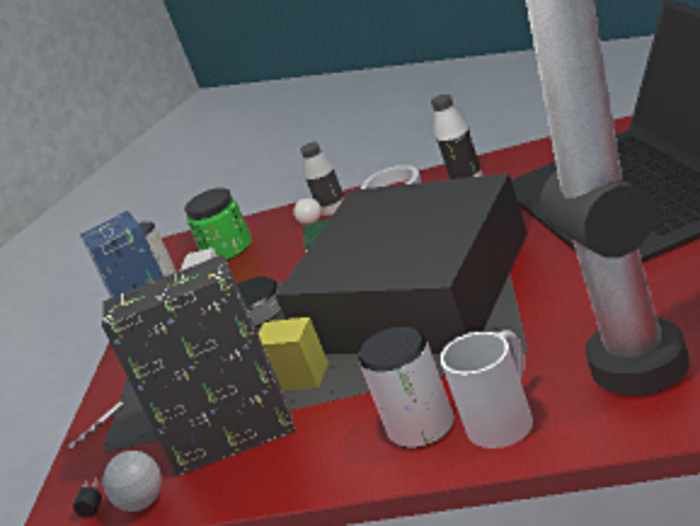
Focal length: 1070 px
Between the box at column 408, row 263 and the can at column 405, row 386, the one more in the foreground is the can.
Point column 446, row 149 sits 162cm from the camera.
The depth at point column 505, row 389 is 111cm.
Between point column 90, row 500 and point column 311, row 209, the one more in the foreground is point column 90, row 500.
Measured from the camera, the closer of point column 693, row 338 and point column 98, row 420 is point column 693, row 338.
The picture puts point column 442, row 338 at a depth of 129cm.
